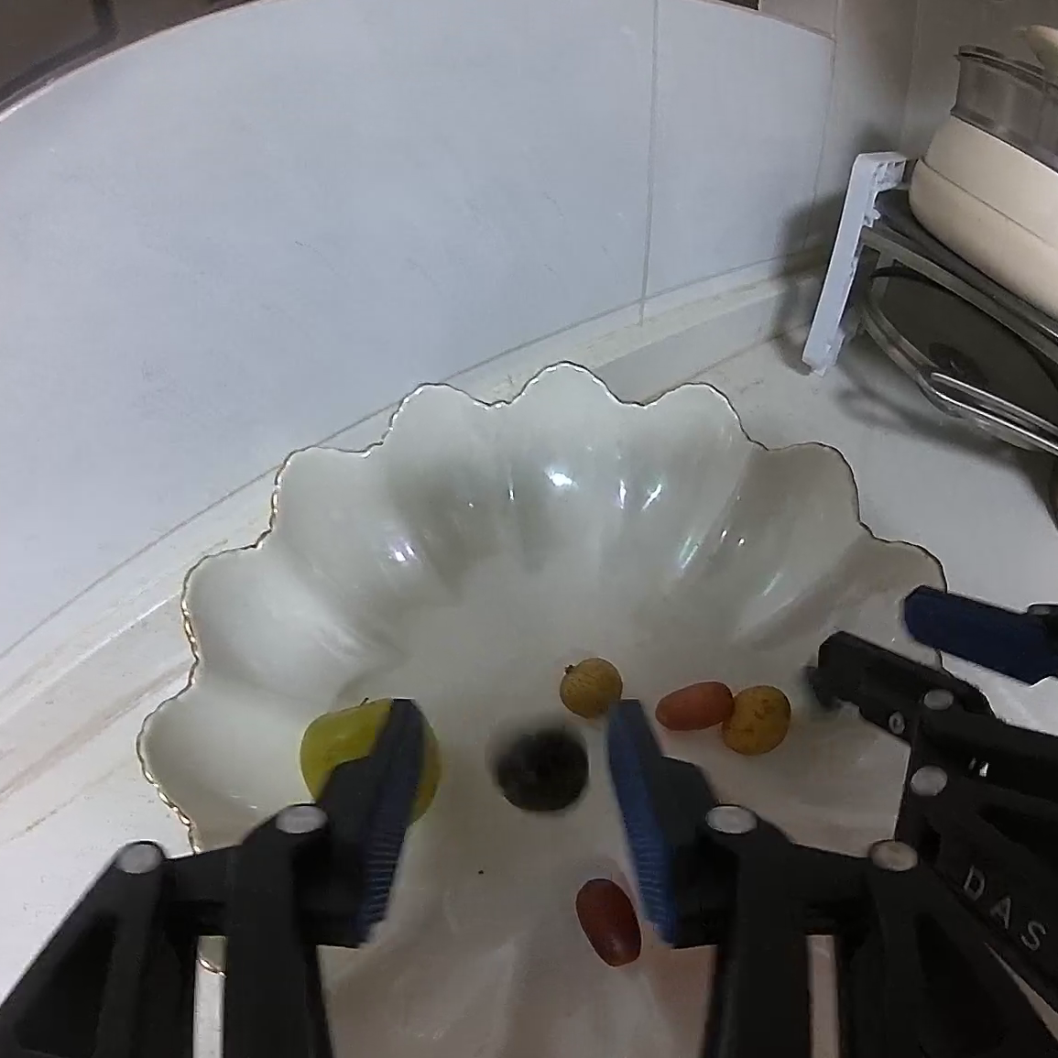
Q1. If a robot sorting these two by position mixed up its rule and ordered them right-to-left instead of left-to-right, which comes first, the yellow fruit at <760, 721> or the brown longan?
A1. the yellow fruit

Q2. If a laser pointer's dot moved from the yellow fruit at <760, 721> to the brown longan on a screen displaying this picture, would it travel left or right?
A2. left

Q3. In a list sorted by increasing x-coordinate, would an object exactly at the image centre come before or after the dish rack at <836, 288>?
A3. before

